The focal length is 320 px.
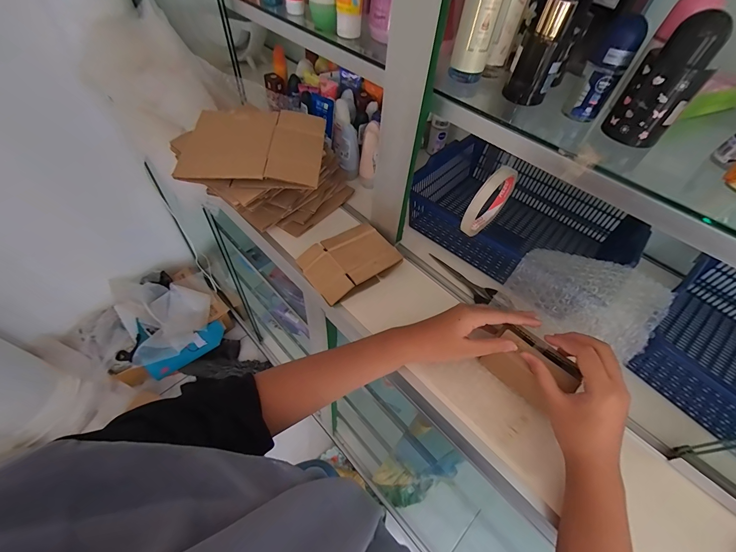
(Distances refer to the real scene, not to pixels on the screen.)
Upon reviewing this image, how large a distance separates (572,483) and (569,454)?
0.086 ft

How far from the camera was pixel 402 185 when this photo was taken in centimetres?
44.5

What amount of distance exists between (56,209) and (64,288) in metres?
0.475

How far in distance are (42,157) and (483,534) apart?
169.8 centimetres

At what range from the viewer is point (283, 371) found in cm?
40.4

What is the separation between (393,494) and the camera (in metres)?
1.174

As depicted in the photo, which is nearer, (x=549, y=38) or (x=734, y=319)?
(x=549, y=38)

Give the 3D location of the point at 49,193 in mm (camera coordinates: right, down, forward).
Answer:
(-840, -218, 844)

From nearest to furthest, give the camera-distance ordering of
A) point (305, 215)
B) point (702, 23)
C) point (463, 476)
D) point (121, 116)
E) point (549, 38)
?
point (702, 23) < point (549, 38) < point (305, 215) < point (121, 116) < point (463, 476)

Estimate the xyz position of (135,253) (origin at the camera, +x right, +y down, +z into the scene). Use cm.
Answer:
(-94.4, -9.1, 129.7)

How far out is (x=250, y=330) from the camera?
1556mm

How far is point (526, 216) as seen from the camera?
62.8 cm

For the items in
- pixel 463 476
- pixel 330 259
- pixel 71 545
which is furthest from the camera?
pixel 463 476

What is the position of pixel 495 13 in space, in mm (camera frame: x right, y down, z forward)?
(133, -274, 333)

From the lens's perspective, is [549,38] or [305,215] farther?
[305,215]

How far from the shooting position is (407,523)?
1.147 meters

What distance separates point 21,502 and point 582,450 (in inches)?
16.74

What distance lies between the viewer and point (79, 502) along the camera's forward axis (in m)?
0.190

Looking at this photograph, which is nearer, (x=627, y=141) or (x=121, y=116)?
(x=627, y=141)

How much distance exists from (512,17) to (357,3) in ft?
0.674

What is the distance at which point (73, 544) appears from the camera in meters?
0.173

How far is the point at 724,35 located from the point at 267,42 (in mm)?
1071

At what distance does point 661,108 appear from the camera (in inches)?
11.40
